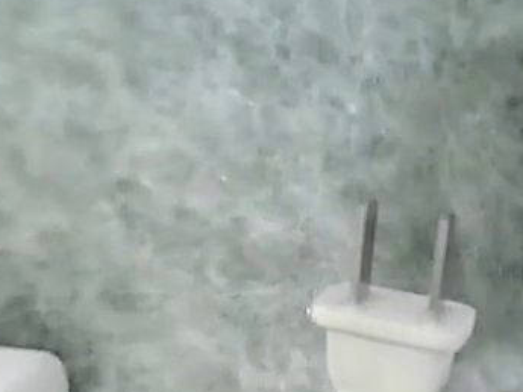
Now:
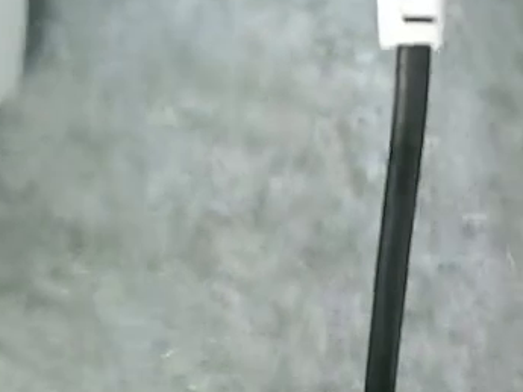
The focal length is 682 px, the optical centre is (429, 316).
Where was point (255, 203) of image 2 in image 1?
out of view
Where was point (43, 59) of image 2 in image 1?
out of view
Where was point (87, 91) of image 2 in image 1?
out of view
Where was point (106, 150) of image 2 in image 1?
out of view
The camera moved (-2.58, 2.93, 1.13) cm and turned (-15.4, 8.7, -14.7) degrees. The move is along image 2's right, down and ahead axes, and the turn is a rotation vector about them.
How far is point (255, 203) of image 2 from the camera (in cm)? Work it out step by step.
Match in image 1: out of view, so can't triangulate
Depth ≈ 15.8 cm
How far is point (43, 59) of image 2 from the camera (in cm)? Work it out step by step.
Match in image 1: out of view, so can't triangulate
Depth ≈ 13.7 cm
